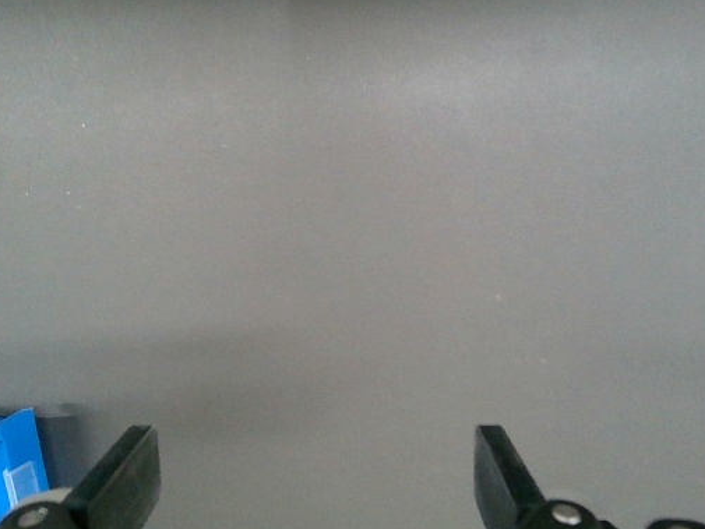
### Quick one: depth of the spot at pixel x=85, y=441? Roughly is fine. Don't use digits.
five hundred eighty-nine millimetres

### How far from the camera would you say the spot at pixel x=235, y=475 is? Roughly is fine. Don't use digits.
five hundred ninety-nine millimetres

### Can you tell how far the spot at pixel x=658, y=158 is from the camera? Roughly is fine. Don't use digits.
five hundred forty-eight millimetres

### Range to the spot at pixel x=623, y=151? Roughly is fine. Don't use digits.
five hundred forty-six millimetres

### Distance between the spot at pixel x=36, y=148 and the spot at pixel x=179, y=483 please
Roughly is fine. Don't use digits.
three hundred eighty-nine millimetres

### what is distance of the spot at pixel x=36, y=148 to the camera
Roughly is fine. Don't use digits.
five hundred thirty-three millimetres

